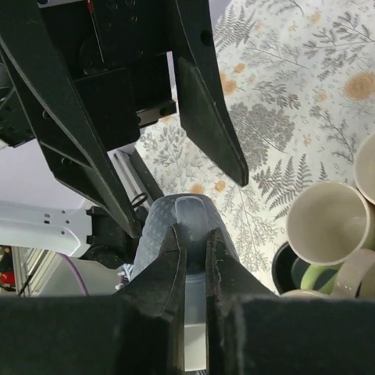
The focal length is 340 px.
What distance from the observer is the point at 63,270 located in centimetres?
87.3

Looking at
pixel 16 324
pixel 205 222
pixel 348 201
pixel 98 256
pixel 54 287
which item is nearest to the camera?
pixel 16 324

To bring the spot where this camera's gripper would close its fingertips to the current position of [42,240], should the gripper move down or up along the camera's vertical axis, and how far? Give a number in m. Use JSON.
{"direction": "down", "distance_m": 0.055}

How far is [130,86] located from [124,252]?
0.390 metres

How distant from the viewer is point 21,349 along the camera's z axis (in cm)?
3.1

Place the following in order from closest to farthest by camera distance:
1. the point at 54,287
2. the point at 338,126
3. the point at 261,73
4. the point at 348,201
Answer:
the point at 348,201 < the point at 338,126 < the point at 261,73 < the point at 54,287

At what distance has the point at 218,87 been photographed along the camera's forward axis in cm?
18.0

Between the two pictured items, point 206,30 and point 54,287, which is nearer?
point 206,30

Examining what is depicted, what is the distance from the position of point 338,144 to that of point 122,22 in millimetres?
341

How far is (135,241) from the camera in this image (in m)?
0.575

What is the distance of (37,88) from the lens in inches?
5.97

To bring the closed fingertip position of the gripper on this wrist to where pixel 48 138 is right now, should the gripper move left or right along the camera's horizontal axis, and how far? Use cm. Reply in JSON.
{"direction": "left", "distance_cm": 7.8}

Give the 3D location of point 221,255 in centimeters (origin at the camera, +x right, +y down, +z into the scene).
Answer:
(1.1, 2.1, 10.4)

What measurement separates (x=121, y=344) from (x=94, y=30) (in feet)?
0.605

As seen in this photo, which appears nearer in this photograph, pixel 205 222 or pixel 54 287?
pixel 205 222

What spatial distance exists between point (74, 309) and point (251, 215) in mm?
479

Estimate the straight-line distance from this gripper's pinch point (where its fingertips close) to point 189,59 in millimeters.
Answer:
94

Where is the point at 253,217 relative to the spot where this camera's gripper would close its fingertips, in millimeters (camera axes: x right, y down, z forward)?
(93, 24, 346)

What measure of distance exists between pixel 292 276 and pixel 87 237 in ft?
0.982

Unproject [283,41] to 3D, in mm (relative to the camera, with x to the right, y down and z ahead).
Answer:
(158, -239, 548)

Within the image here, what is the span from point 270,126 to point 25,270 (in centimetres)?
90.2

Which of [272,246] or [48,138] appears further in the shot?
[272,246]

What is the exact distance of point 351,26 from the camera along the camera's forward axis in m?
0.464

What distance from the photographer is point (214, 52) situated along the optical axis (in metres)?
0.183

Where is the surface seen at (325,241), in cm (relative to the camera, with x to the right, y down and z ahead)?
(14.4, 5.6, 34.7)

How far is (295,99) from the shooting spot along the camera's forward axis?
0.499 meters

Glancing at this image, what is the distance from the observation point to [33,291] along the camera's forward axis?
97.1 centimetres
